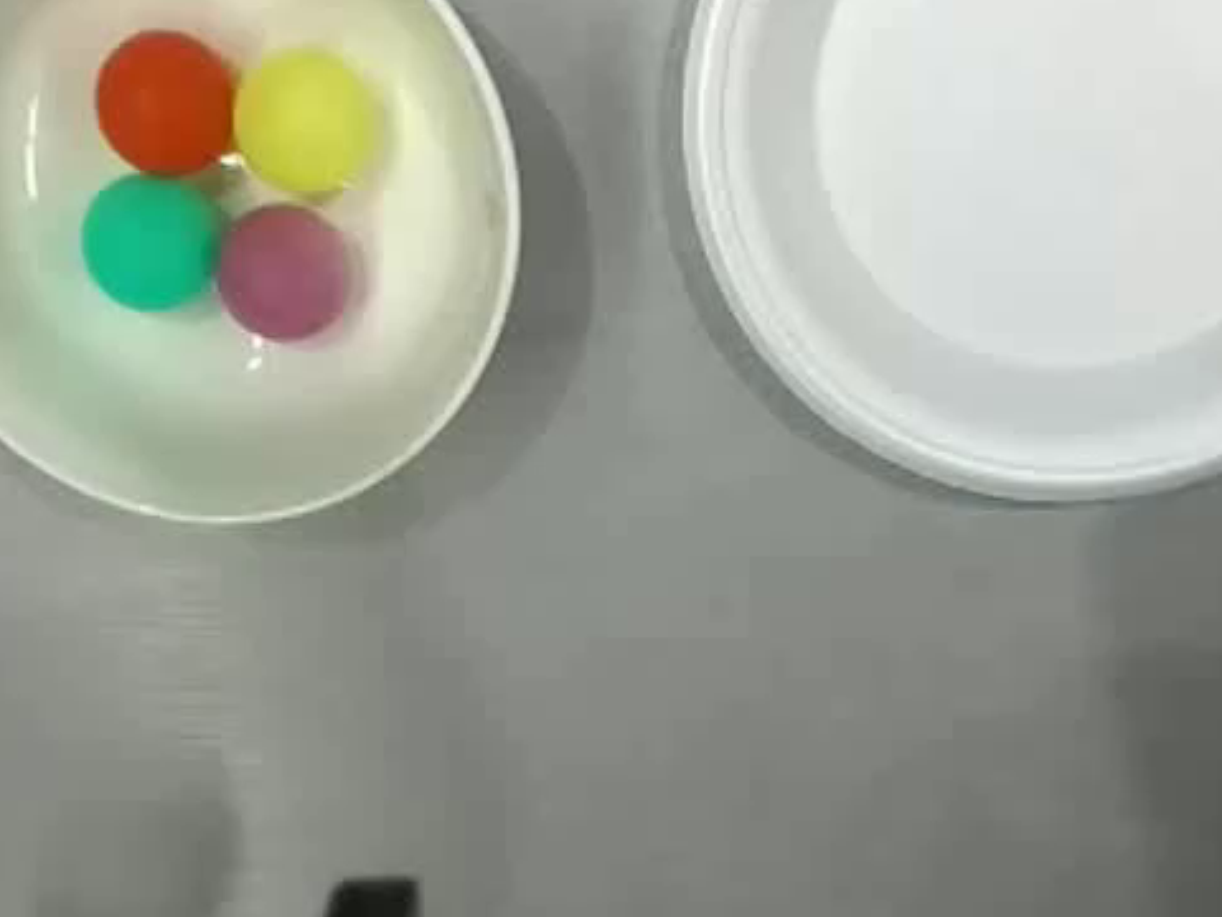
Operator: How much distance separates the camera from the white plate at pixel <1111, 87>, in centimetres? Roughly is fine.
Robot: Roughly 53 centimetres.
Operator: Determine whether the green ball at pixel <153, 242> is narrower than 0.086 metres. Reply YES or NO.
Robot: YES.
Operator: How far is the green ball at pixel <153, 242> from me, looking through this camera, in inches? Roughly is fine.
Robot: Roughly 21 inches.
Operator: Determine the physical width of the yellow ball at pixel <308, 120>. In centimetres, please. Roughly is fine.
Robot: Roughly 4 centimetres.
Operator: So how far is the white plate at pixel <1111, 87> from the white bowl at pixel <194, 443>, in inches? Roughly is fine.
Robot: Roughly 11 inches.
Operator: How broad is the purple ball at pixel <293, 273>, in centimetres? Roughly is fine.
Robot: Roughly 4 centimetres.
